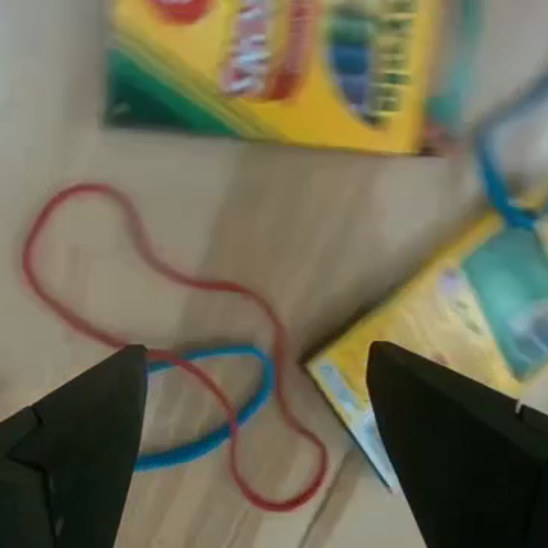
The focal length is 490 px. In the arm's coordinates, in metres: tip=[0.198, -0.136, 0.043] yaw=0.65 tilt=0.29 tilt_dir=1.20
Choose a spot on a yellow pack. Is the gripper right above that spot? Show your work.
Yellow pack: at (288, 70)
Going straight down, the gripper lands at: (208, 304)
Error right in the image ≈ 0.020 m
Error up in the image ≈ 0.071 m
Image right, in the arm's axes = (cos(yaw), sin(yaw)) = (cos(0.65), sin(0.65)) = (0.796, 0.605)
Image up, in the arm's axes = (-sin(yaw), cos(yaw)) = (-0.605, 0.796)
Move = error right * image right + error up * image up = 0.020 * (0.796, 0.605) + 0.071 * (-0.605, 0.796) = (-0.027, 0.069) m
New position = tip + move = (0.198, -0.136) + (-0.027, 0.069) = (0.171, -0.067) m
Distance to move = sqrt((-0.027)^2 + 0.069^2) = 0.074 m
Lined up (within 0.02 m)? 0.074 >= 0.02, so no
